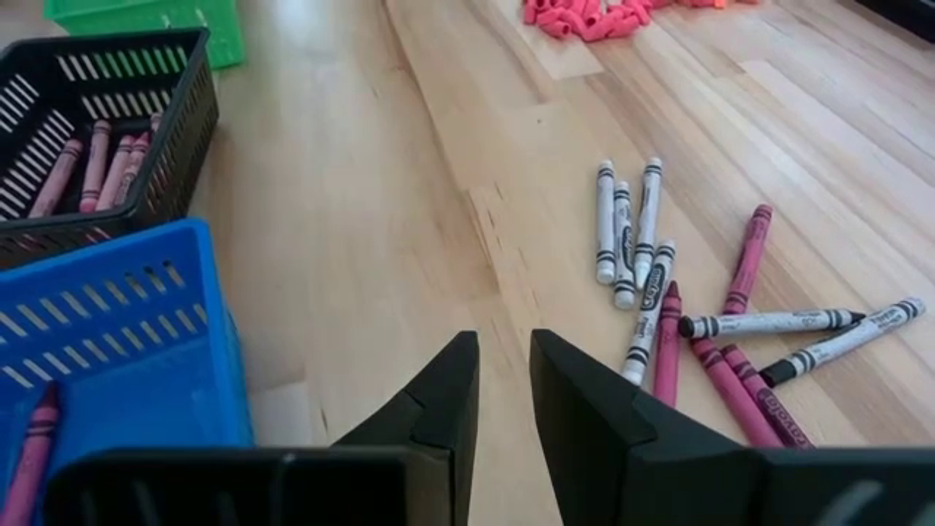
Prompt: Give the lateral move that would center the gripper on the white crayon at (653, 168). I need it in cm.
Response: right 9.6

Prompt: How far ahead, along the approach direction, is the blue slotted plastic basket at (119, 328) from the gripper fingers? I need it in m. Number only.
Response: 0.072

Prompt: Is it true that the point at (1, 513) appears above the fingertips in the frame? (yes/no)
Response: no

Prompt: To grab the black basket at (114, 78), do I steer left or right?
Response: left

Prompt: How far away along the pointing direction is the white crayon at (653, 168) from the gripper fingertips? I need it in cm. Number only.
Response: 17.5

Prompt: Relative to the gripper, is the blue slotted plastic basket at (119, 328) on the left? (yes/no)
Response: yes

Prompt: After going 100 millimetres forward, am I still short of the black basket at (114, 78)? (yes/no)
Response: yes

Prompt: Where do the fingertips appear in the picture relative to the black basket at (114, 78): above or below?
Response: below

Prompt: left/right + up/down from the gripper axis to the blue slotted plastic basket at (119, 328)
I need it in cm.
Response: left 14.9 and down 3.4

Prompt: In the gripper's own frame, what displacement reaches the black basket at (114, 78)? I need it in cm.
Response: left 22.3, up 6.2 and forward 21.1

